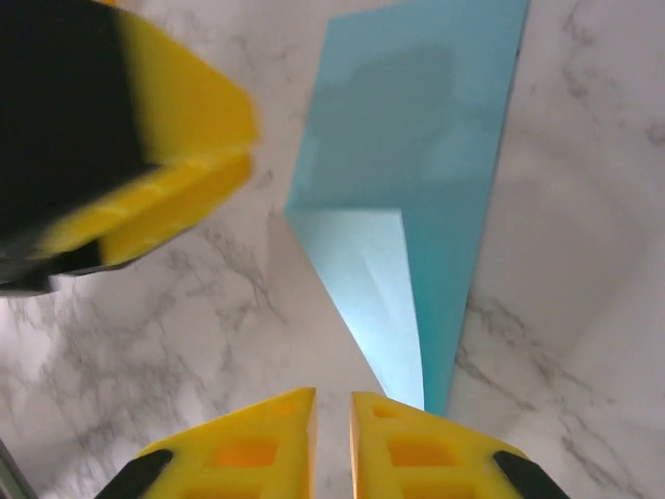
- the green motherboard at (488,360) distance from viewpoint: not in view
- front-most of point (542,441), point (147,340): point (542,441)
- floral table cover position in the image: can't see any floral table cover
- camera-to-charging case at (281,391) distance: not visible
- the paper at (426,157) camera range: 6.8 in
